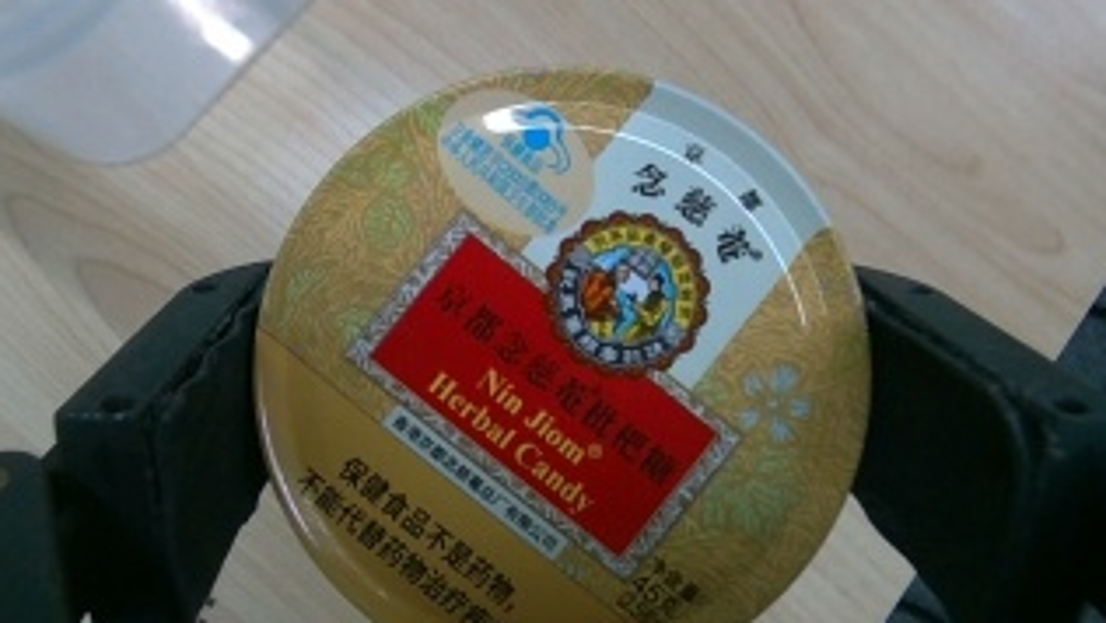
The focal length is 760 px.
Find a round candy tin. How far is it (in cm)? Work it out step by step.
Location: (561, 341)
Opposite edges: (260, 372), (866, 372)
Size in pixels = 866 − 260 = 606 px
Actual size ≈ 6.3 cm
Depth = focal length × actual size / size in pixels = 760 × 6.3 / 606 = 7.9 cm
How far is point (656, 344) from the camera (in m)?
0.078
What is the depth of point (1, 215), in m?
0.223
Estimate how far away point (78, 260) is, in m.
0.225
